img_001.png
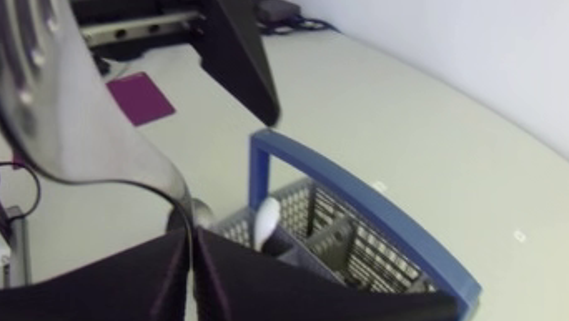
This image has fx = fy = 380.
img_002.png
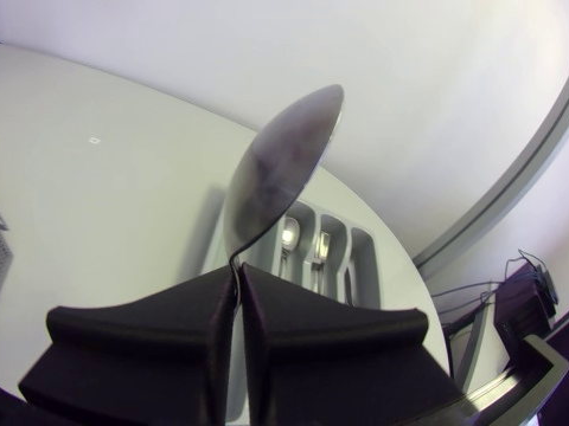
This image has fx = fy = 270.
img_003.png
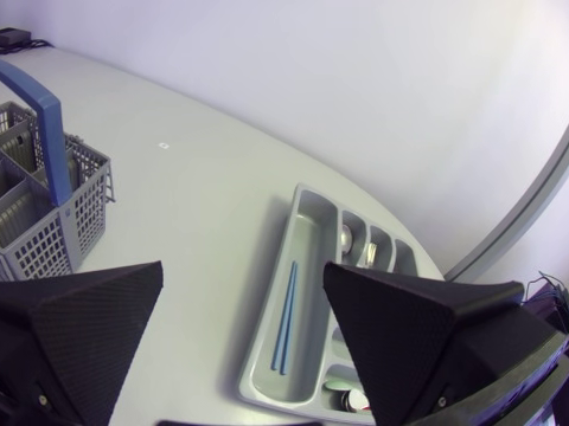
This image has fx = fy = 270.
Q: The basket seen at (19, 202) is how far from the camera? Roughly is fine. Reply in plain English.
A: Its depth is about 16 centimeters.
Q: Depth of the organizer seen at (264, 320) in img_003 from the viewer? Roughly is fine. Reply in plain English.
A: Depth: 28 centimeters.
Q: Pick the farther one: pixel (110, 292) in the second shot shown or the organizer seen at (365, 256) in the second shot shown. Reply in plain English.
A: the organizer seen at (365, 256) in the second shot shown
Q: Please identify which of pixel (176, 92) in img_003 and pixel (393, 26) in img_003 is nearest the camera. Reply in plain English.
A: Pixel (393, 26) in img_003 sits closer.
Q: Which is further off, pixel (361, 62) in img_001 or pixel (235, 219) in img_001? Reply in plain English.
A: My answer is pixel (361, 62) in img_001.
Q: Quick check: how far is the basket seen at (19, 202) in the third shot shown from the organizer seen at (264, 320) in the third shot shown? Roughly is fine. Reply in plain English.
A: Somewhere around 28 centimeters.
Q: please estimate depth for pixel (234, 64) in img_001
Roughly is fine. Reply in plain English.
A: Depth: 19 centimeters.
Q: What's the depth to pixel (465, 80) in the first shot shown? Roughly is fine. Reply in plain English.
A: Its depth is about 77 centimeters.
